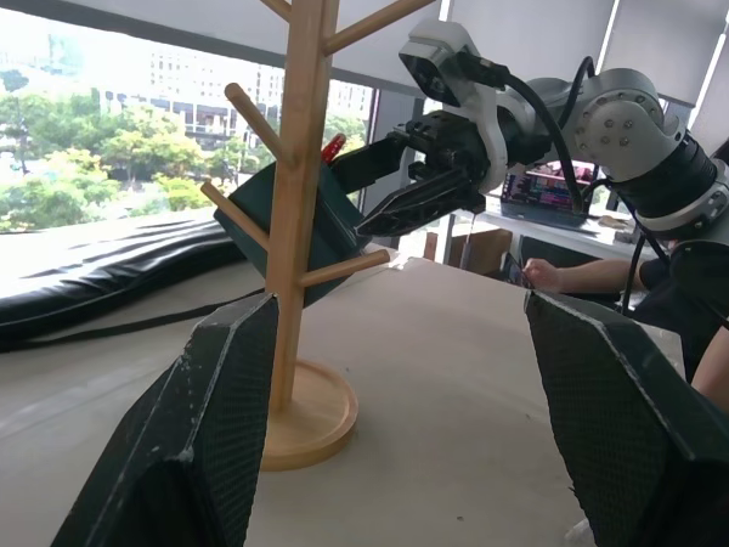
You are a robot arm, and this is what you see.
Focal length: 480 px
- further back: the mug at x=328, y=243 or the surface at x=653, y=367: mug at x=328, y=243
- closer to camera (the surface at x=47, y=260 vs the surface at x=455, y=475): surface at x=455, y=475
- Euclidean the surface at x=619, y=345–the mug at x=328, y=243 (cm): 25.3
- farther of the surface at x=249, y=207 and the surface at x=619, y=345: surface at x=249, y=207
- camera range to the surface at x=565, y=451 (cm): 8.5
- the surface at x=249, y=207 to the surface at x=565, y=451 dist (cm): 25.7
- depth of the surface at x=122, y=244 (cm): 54.3
